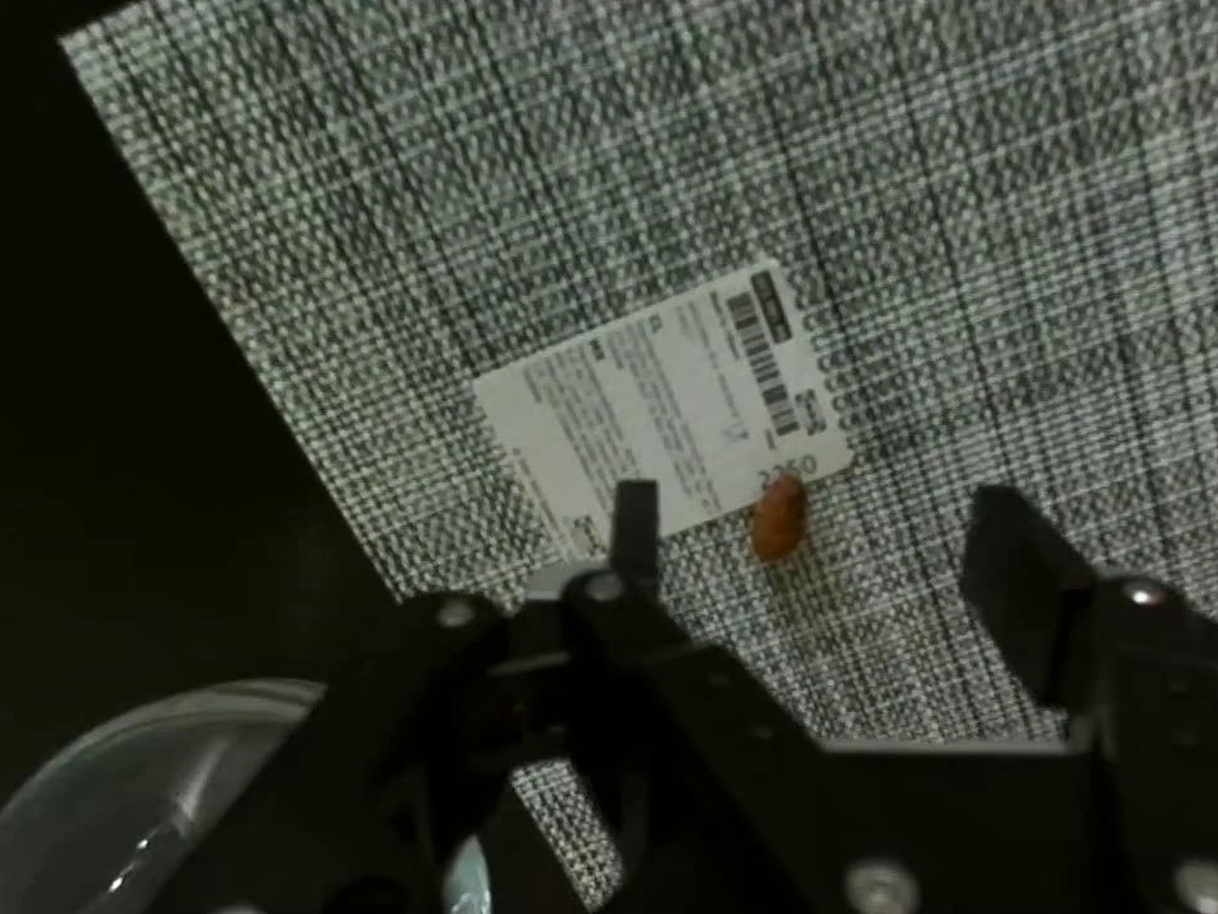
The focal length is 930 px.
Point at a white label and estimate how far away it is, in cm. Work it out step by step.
Pixel: (662, 399)
Opposite edges: (515, 476), (819, 359)
Size in the image = √((819 − 515)² + (476 − 359)²) = 326 px
Physical size ≈ 6.3 cm
Distance = focal length × physical size / size in the image = 930 × 6.3 / 326 = 18.0 cm
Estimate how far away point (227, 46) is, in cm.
15.0
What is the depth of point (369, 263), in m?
0.165
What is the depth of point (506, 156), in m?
0.159
